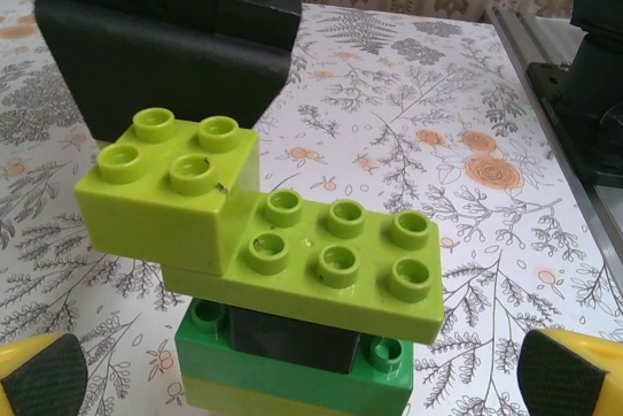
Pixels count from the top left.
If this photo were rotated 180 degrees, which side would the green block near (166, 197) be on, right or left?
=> right
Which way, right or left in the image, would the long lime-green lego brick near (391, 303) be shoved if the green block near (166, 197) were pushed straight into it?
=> right
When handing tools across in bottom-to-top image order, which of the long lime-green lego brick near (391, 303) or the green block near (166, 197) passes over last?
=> the green block
